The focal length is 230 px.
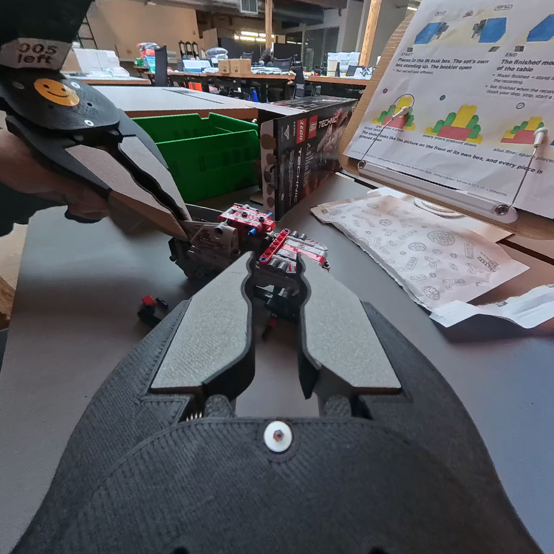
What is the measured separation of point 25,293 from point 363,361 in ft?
1.118

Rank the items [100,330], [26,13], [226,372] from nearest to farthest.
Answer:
[226,372]
[26,13]
[100,330]

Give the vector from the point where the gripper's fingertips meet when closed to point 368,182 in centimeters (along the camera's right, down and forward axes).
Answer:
(20.8, -20.2, 37.6)

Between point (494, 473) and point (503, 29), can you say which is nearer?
point (494, 473)

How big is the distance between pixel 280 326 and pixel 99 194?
0.608 feet

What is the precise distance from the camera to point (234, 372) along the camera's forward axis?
68 mm

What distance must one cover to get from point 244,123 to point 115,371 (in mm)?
525

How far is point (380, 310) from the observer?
0.245 m

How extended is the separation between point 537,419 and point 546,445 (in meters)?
0.018

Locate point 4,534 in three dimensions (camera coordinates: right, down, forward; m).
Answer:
(-0.142, 0.134, 0.121)

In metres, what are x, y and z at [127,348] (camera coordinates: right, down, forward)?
(-0.130, 0.062, 0.203)

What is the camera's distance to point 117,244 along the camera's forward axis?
31.7cm

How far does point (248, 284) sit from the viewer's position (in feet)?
0.347

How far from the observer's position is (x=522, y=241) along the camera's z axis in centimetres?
35.7

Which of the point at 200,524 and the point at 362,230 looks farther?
the point at 362,230

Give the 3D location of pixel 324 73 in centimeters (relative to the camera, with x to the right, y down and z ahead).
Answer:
(78.2, -332.9, 380.6)

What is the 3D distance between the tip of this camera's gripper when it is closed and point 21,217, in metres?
0.282

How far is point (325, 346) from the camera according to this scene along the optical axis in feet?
0.247

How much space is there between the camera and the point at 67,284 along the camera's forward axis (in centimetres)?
25.8

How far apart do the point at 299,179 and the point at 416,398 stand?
0.392m

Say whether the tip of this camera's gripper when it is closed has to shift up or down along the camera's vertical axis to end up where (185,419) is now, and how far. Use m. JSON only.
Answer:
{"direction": "down", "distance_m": 0.049}

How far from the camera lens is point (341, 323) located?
0.084 m

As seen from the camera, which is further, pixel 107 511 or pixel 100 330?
pixel 100 330

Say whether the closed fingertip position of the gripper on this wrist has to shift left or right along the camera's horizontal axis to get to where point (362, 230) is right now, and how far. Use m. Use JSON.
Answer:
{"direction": "right", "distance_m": 0.125}

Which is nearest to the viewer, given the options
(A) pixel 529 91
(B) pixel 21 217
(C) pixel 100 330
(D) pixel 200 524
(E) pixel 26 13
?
(D) pixel 200 524

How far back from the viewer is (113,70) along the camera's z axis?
2.744 metres

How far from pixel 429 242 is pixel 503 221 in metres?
0.077
